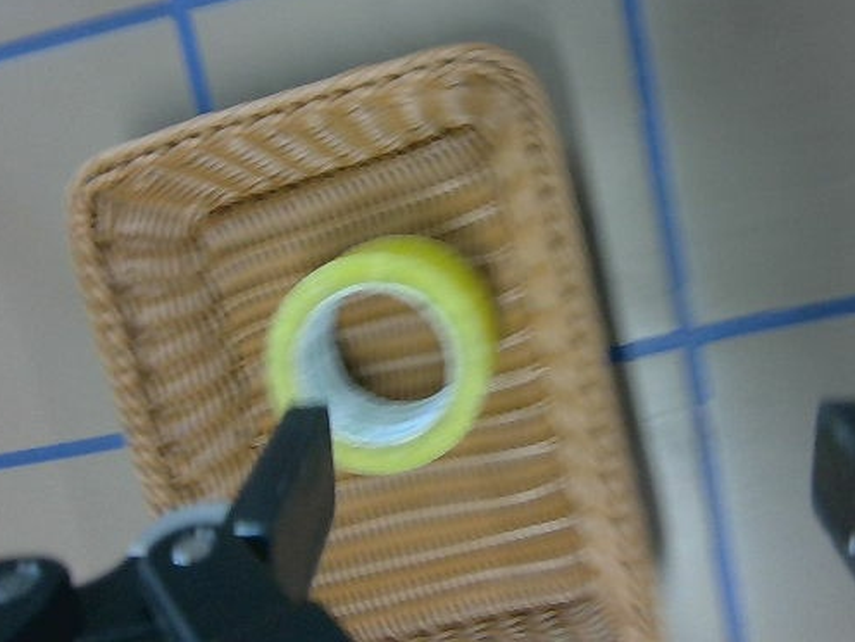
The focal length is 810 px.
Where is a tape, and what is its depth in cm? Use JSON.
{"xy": [383, 435], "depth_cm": 40.5}
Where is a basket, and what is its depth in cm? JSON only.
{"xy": [509, 539], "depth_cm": 45.2}
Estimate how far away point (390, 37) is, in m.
0.43
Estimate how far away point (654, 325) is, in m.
0.44
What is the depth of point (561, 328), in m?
0.41
